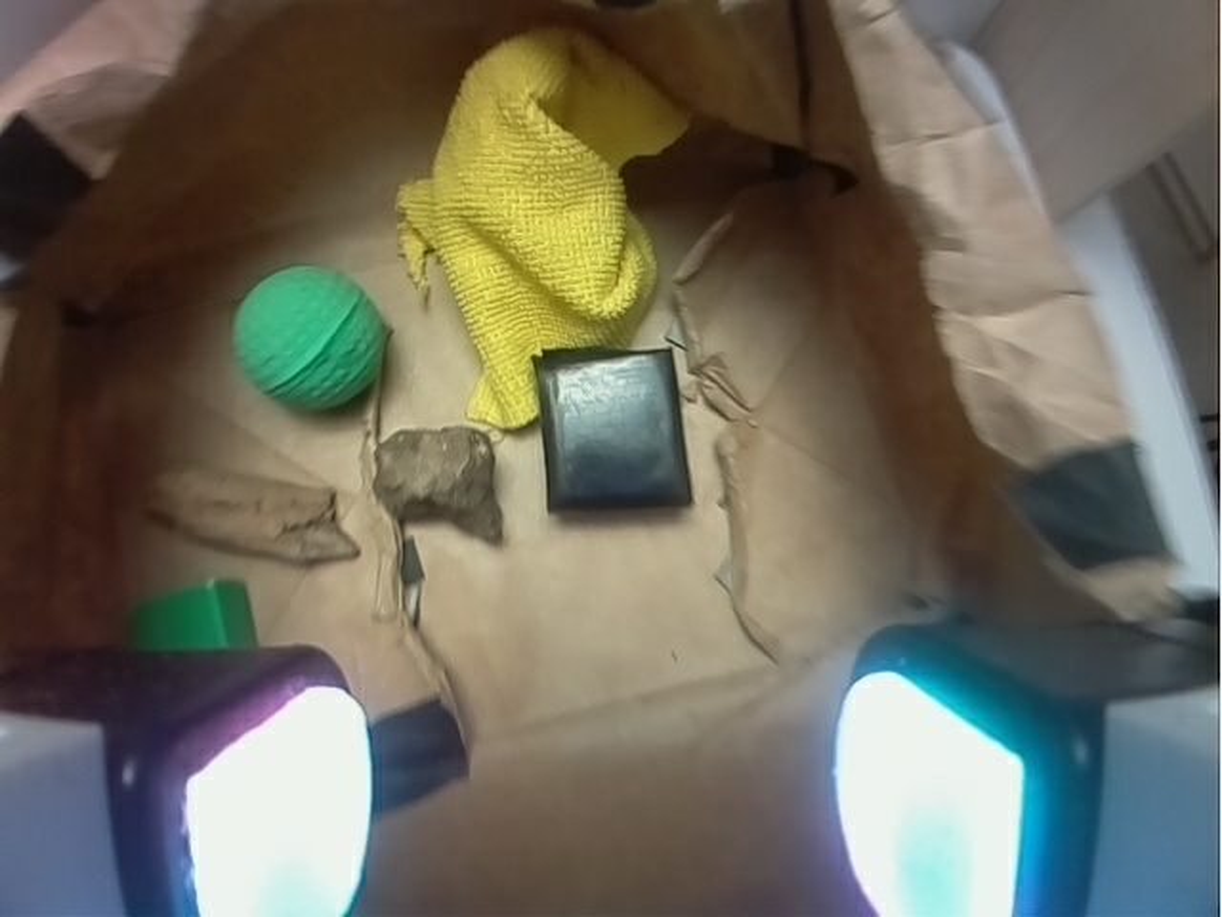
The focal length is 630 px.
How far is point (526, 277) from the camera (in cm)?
17.9
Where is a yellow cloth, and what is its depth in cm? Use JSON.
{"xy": [535, 213], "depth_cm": 16.6}
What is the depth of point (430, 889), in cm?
17.9
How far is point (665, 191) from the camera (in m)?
0.21
